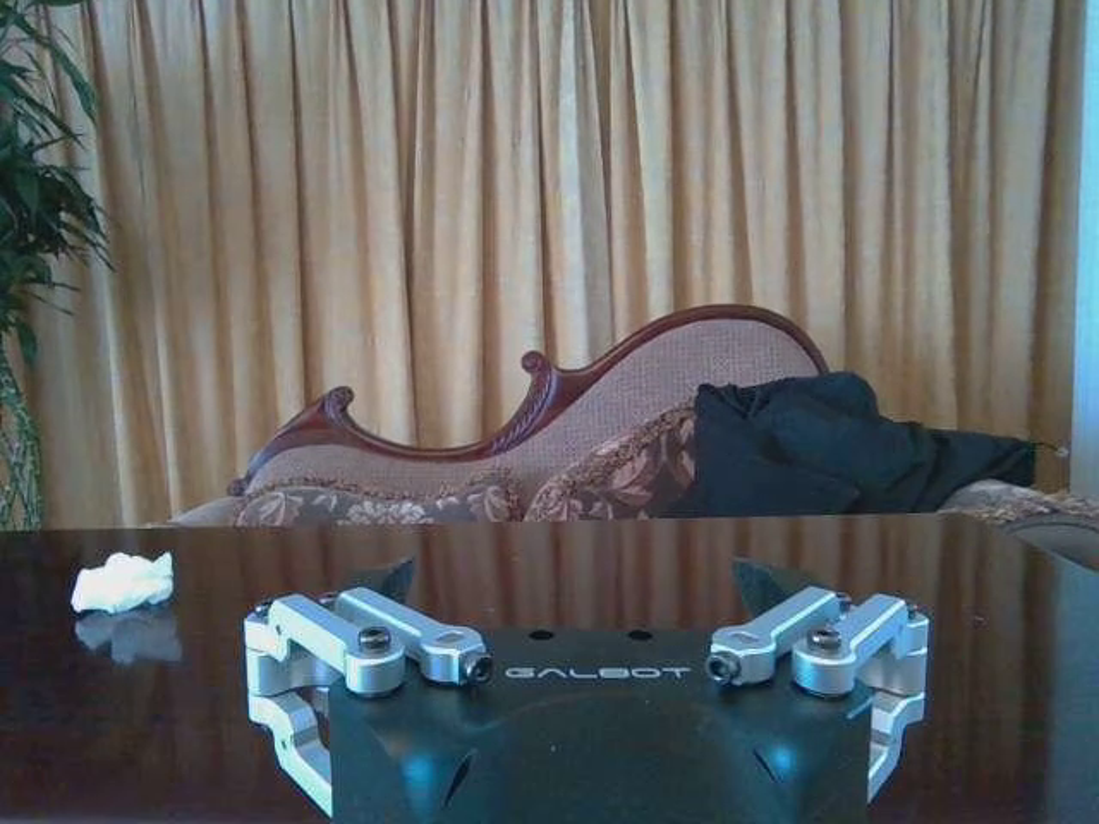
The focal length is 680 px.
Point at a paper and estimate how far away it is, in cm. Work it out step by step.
Position in the image: (127, 582)
Edges: (121, 553), (121, 611)
Span in the image = 611 - 553 = 58 px
Actual span: about 4.2 cm
Depth = focal length * actual span / span in the image = 680 * 4.2 / 58 = 49.2 cm
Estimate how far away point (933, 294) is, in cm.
226.4
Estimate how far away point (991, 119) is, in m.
2.234
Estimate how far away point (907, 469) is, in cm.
106.7
